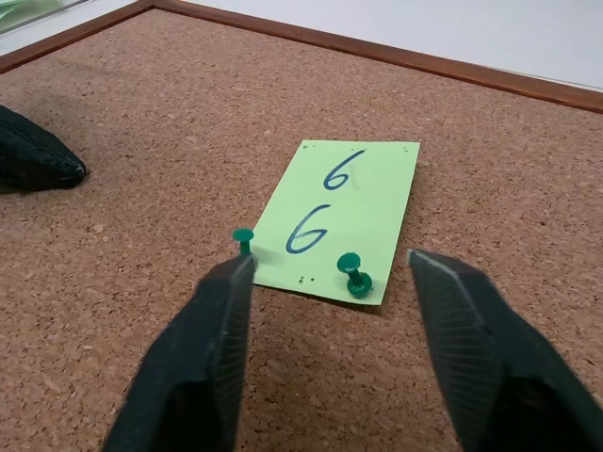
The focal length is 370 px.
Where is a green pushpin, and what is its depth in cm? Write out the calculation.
Location: (349, 264)
Edges: (344, 254), (365, 295)
Span in pixels = √((365 - 344)² + (295 - 254)²) = 46 px
Real span ≈ 1.4 cm
Distance = focal length × real span / span in pixels = 370 × 1.4 / 46 = 11.3 cm
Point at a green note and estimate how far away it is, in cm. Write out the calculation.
Location: (349, 187)
Edges: (271, 199), (399, 227)
Span in pixels = √((399 - 271)² + (227 - 199)²) = 131 px
Real span ≈ 5.1 cm
Distance = focal length × real span / span in pixels = 370 × 5.1 / 131 = 14.4 cm
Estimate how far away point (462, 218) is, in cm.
13.8
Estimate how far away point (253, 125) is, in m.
0.182
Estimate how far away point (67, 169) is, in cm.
15.3
